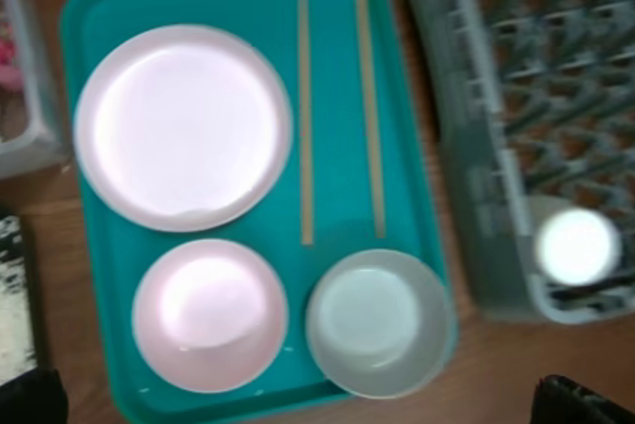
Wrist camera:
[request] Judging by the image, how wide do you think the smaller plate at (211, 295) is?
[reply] Approximately 125 mm.
